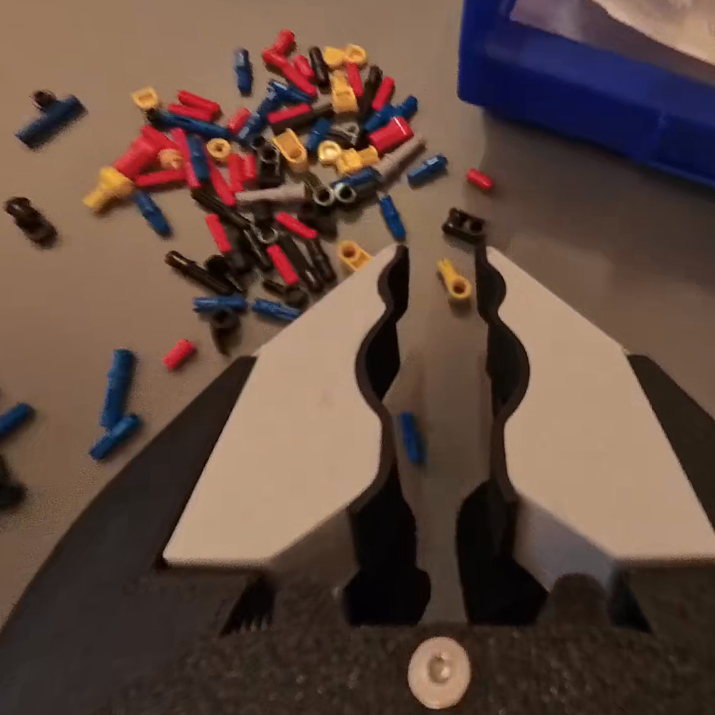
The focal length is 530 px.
Which one is closer up, the spot at pixel (246, 547) or the spot at pixel (74, 234)?
A: the spot at pixel (246, 547)
B: the spot at pixel (74, 234)
A
Work out how far the spot at pixel (64, 117) is from the camera's viewpoint.
A: 12 cm
B: 20 cm
C: 34 cm
D: 7 cm
B
How far apart, point to point, are the spot at pixel (202, 132) and the spot at pixel (74, 234)?
A: 6 cm
B: 11 cm
A
I want the one farther from the camera, the spot at pixel (670, 419) or the spot at pixel (505, 71).
A: the spot at pixel (505, 71)
B: the spot at pixel (670, 419)
A
how far apart the spot at pixel (670, 419) and the spot at pixel (505, 71)
A: 12 cm
B: 22 cm
A
depth of the spot at pixel (202, 132)
A: 20 cm
B: 11 cm
A
What depth does the camera see the spot at pixel (435, 301) at?
A: 8 cm
B: 6 cm
C: 18 cm
D: 12 cm
C
